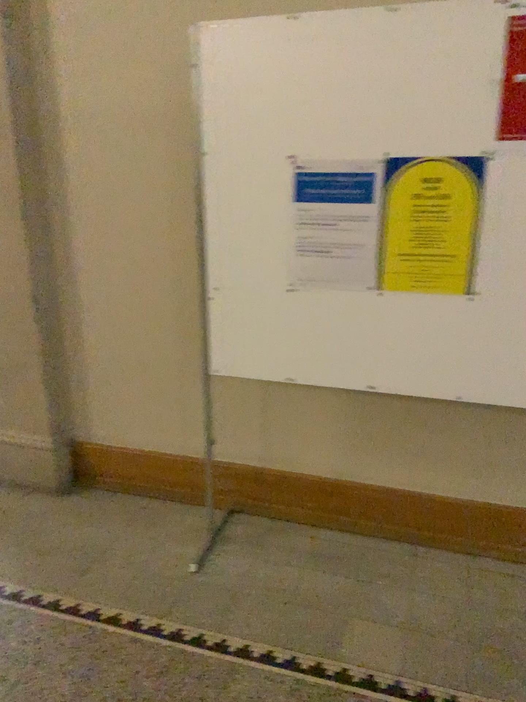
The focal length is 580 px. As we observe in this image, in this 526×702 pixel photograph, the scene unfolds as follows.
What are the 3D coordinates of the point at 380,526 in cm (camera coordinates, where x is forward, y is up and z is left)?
(243, -77, -50)

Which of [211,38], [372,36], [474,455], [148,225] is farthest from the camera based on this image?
[148,225]

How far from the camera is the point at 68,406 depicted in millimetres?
2818

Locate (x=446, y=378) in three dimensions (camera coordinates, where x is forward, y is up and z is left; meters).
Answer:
(1.94, -0.12, -0.62)

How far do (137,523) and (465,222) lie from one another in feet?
5.94

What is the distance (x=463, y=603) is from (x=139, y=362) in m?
1.62

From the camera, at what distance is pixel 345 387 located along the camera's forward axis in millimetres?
2074

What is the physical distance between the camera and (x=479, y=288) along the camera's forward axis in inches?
71.9

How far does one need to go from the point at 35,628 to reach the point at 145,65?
6.81 feet

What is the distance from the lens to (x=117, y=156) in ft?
7.81

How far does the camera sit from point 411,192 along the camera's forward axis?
181cm

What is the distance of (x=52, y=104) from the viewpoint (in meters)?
2.40

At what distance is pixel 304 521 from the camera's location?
2516 millimetres

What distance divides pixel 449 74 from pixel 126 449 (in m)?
2.07

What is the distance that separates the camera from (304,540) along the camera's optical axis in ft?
7.89

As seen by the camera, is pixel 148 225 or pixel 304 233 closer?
pixel 304 233

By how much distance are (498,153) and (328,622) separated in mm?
1598

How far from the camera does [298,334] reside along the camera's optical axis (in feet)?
6.78

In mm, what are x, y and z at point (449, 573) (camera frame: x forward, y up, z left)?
(2223, -881, -719)

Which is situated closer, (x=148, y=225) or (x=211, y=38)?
(x=211, y=38)

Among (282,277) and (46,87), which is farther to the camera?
(46,87)

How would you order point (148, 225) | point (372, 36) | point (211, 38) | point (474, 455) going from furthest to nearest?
point (148, 225)
point (474, 455)
point (211, 38)
point (372, 36)

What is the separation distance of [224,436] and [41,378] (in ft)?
2.94
